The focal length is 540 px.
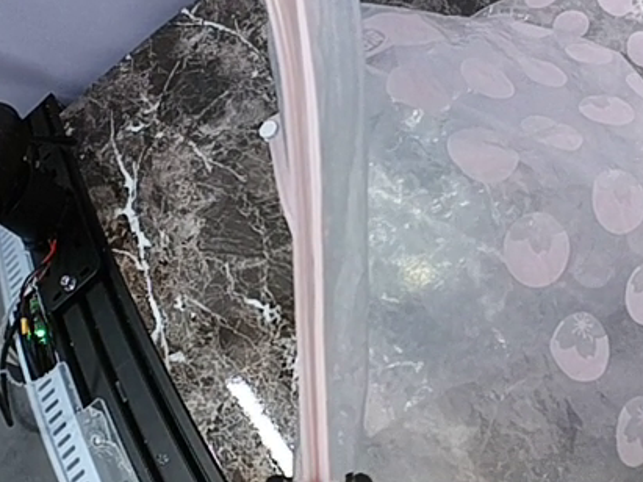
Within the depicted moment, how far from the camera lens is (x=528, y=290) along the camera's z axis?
0.284 metres

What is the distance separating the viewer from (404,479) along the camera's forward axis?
277mm

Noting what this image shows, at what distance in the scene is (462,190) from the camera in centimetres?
30.9

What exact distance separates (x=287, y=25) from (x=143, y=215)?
37.4cm

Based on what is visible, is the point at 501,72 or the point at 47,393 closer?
the point at 501,72

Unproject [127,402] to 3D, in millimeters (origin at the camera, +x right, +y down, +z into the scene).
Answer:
(-142, 120, 366)

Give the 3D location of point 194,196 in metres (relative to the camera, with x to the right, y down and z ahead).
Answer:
(-0.102, -0.036, 0.424)

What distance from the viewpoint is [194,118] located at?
0.468 meters

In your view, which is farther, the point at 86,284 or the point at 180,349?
the point at 86,284

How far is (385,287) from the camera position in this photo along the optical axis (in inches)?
12.38

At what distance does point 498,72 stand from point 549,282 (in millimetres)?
151

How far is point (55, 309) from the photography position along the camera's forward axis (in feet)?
1.366

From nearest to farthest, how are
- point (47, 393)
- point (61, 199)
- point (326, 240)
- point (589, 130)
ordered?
point (326, 240) → point (589, 130) → point (47, 393) → point (61, 199)

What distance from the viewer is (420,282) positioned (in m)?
0.308

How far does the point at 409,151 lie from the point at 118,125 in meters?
0.321

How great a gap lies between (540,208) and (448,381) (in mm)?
111

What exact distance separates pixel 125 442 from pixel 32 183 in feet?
0.758

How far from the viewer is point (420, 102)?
34.4cm

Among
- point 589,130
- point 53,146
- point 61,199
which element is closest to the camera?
point 589,130

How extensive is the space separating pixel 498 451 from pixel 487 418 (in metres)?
0.020

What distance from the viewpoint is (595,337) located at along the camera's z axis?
0.861 feet

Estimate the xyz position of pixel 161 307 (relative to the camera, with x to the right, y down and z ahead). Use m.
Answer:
(-0.119, 0.050, 0.386)

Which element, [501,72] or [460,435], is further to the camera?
[501,72]
